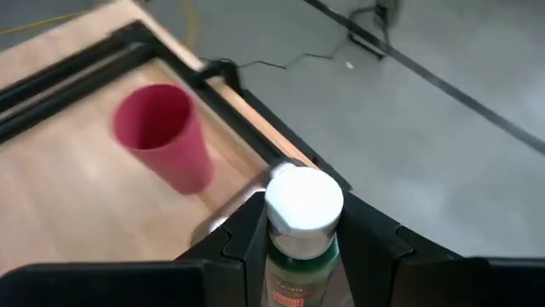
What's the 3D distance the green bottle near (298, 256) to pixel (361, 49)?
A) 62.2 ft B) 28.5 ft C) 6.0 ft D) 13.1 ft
C
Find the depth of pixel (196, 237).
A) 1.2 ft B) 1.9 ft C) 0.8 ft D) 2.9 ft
C
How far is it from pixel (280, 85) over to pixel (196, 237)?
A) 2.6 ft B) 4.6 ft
B
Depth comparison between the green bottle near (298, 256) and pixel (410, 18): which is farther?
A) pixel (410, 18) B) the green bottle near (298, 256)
A
